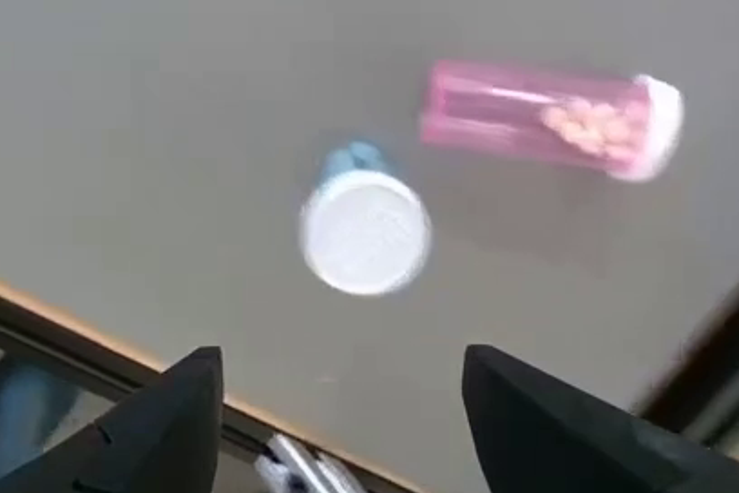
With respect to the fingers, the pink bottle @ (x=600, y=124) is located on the right.
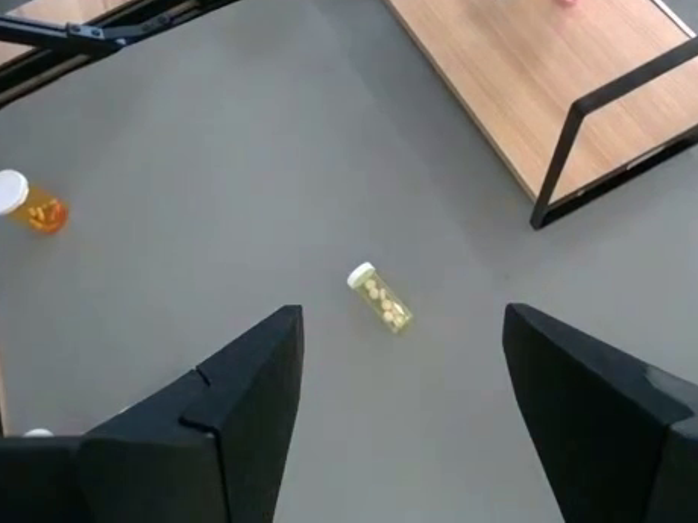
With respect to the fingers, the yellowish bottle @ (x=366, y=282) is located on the left.
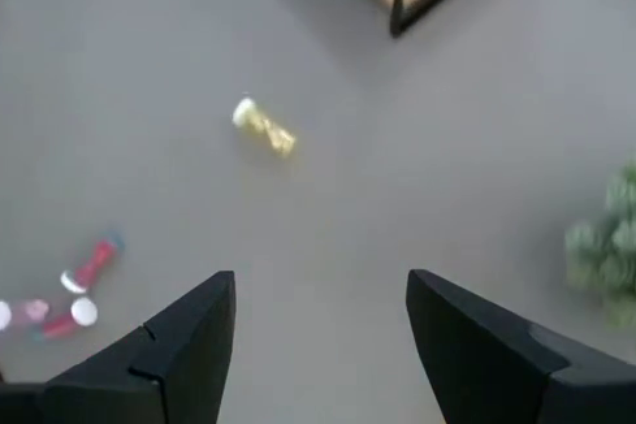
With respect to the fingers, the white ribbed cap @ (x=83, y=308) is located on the left.
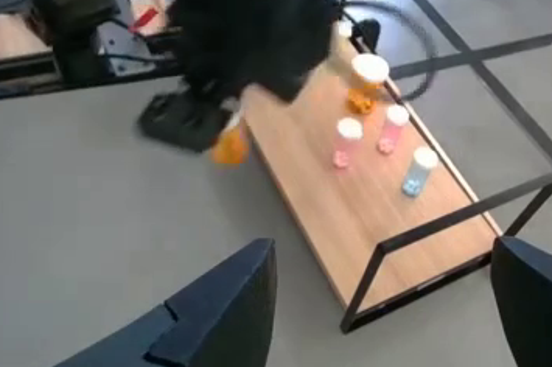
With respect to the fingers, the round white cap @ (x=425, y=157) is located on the right.
